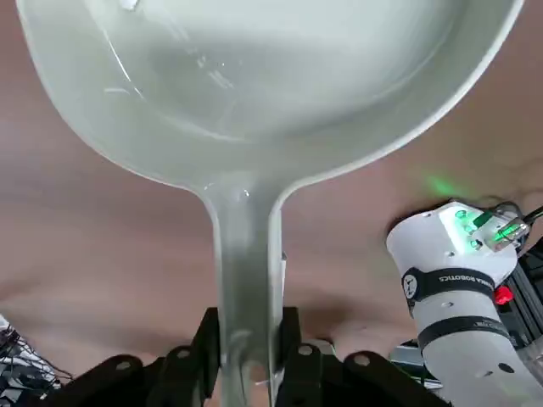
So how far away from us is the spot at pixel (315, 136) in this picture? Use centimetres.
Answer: Depth: 17.5 cm.
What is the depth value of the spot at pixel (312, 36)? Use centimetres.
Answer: It's 17.3 cm away.
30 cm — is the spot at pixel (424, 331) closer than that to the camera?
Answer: No.
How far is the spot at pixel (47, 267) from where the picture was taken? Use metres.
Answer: About 0.770 m.
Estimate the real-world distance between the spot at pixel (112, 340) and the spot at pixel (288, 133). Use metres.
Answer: Somewhere around 1.127 m.
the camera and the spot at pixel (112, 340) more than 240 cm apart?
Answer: No.
